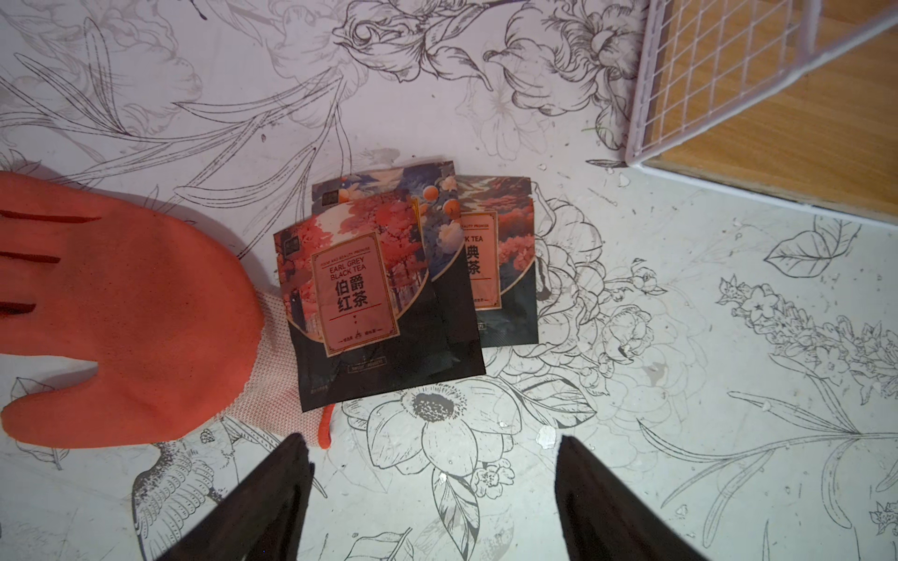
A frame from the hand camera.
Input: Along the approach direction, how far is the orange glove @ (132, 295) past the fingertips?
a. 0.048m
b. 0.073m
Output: b
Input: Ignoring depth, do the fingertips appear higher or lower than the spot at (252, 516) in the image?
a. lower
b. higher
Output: b
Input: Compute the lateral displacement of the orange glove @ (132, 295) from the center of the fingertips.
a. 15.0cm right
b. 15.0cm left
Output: b
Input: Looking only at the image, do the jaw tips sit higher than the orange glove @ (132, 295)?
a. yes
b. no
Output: b
